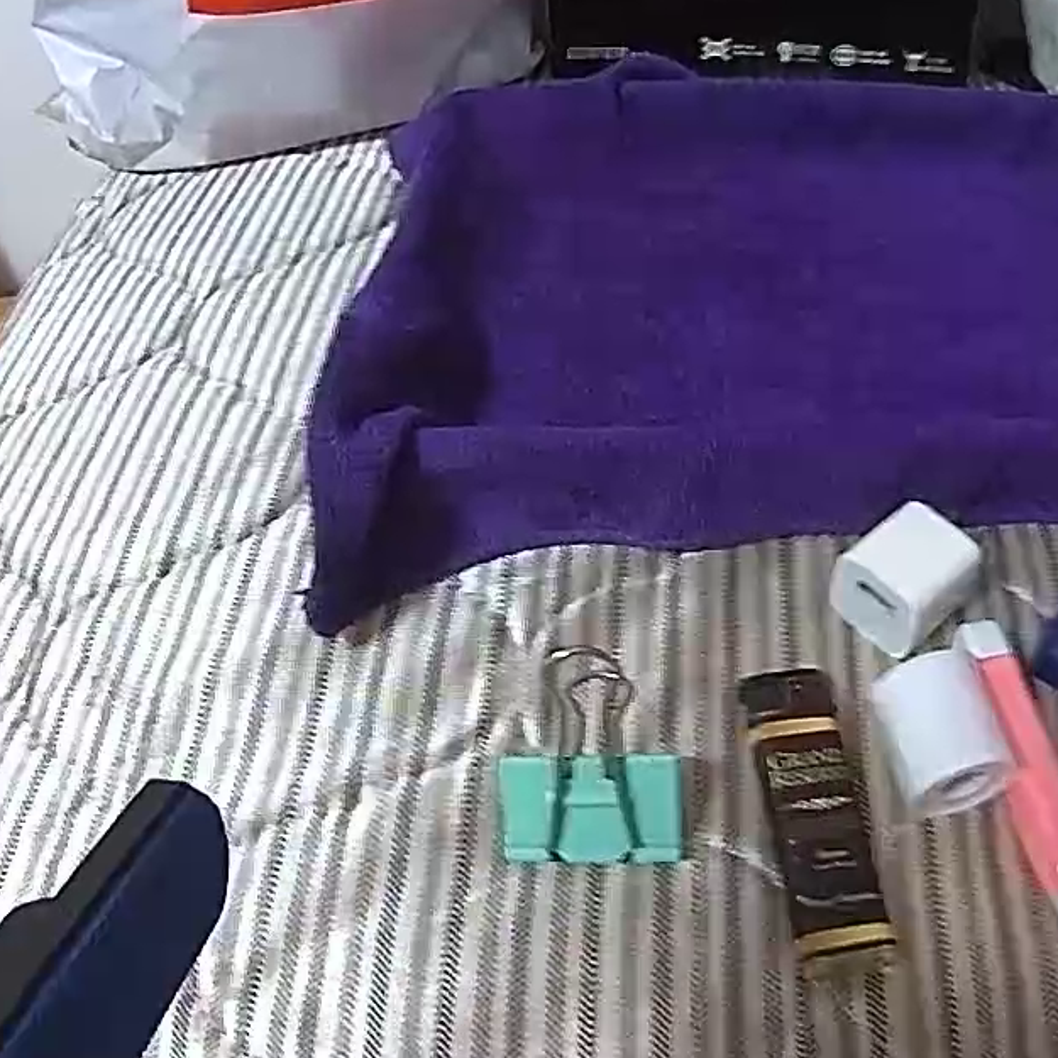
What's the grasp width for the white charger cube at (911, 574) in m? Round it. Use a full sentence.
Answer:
The white charger cube at (911, 574) has a width of 0.04 metres.
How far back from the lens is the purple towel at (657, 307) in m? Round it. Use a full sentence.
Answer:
Along the camera's viewing axis, the purple towel at (657, 307) is 0.36 metres out.
